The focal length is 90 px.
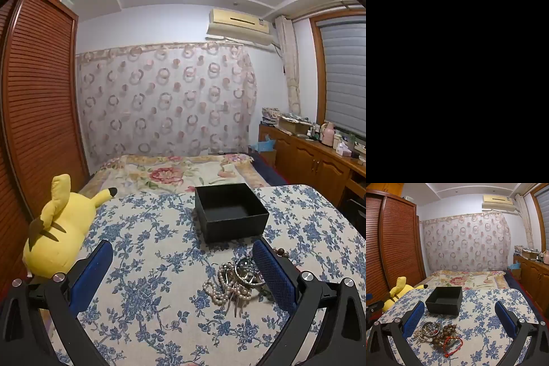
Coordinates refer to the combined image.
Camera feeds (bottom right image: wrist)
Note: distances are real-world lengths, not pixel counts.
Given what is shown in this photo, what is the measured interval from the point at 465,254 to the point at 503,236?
111.6 centimetres

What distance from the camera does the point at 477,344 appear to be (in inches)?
7.03

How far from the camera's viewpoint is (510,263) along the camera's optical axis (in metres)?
2.006

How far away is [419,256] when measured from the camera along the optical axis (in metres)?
1.448

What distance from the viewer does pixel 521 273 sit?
5.018 ft

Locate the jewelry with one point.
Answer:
(438, 335)

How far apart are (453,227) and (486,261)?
4.059 feet

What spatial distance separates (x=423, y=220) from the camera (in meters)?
2.040

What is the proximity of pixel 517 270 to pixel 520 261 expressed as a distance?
253mm

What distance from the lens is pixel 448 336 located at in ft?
0.627

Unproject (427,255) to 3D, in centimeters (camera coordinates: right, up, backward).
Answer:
(-86.3, 55.7, -234.0)

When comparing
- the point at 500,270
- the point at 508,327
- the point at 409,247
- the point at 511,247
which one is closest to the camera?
the point at 508,327

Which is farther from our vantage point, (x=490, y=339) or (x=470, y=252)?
(x=470, y=252)

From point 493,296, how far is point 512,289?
0.429 ft

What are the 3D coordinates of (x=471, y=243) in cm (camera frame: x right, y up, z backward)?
(34.5, 78.5, -205.5)

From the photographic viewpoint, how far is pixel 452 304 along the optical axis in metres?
0.284

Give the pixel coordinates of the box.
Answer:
(444, 299)

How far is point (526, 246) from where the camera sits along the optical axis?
1.708 metres

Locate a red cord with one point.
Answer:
(453, 344)

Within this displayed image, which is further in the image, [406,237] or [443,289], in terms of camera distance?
[406,237]

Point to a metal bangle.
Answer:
[431, 328]
